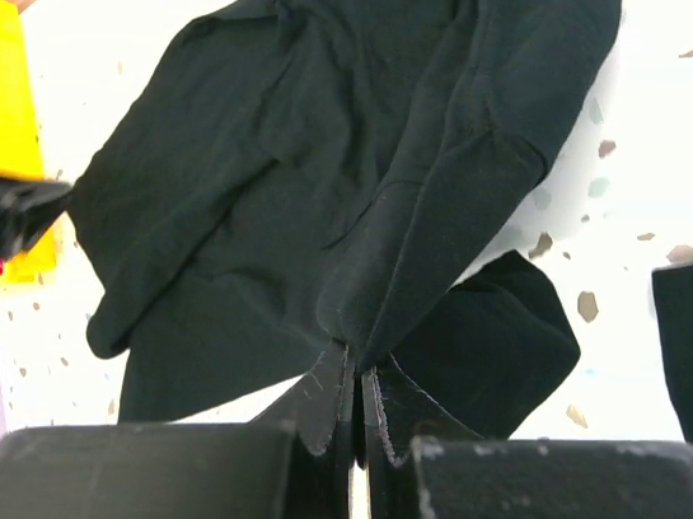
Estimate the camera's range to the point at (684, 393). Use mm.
247
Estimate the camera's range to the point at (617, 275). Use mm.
297
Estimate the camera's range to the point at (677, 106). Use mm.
276
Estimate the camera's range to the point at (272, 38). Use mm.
427
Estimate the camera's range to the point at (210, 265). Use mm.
480
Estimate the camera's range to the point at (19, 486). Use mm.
31
